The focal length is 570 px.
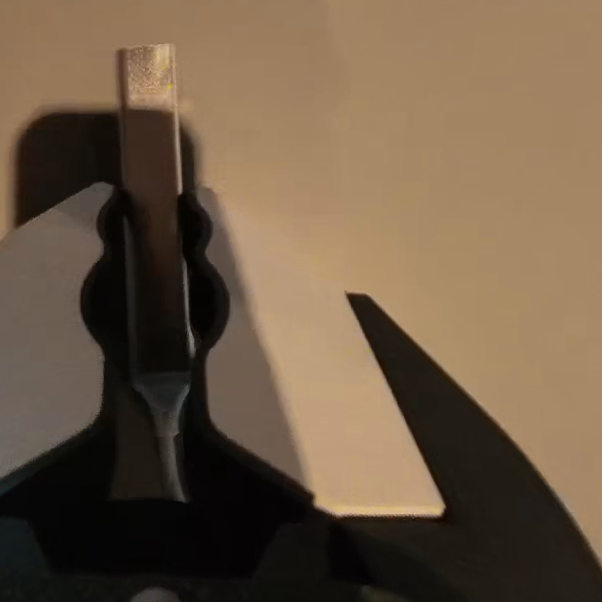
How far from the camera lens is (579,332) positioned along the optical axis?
170mm

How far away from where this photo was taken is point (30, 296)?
84 millimetres

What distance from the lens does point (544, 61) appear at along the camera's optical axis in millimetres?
168

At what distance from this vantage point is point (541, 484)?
0.080 metres

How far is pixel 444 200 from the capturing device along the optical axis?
6.33 inches

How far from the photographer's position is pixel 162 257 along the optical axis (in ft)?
0.403

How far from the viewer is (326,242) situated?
0.153m

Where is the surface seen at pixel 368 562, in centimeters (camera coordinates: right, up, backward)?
(0.6, -2.7, -6.8)

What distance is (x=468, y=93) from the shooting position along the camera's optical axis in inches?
6.39

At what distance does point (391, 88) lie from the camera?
15.7 centimetres
